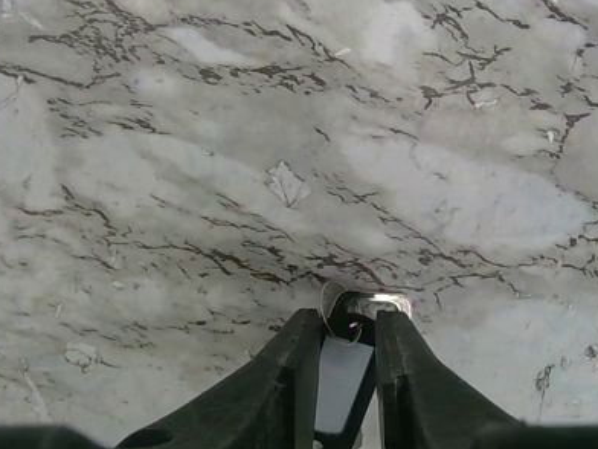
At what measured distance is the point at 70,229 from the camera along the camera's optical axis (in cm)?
15.2

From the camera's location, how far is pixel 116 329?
0.521 ft

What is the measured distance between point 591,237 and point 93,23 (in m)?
0.141

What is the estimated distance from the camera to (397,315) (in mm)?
135

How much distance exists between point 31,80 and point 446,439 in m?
0.122

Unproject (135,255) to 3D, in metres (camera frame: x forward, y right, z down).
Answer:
(0.155, -0.040, 0.008)

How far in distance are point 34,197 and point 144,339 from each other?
0.044m

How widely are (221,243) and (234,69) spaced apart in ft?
0.140

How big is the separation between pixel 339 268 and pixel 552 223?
0.063 m

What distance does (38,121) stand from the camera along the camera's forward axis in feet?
0.478

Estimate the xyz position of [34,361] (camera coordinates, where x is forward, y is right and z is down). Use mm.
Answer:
(159, -66, 35)

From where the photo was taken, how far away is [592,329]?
0.173 meters

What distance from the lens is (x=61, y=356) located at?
0.522 ft

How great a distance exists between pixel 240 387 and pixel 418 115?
0.088 meters

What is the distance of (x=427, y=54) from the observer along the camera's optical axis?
150mm

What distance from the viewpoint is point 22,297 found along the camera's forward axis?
0.508ft

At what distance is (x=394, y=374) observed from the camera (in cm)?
9.8

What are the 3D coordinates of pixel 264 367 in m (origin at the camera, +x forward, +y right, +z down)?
(0.105, -0.006, 0.025)
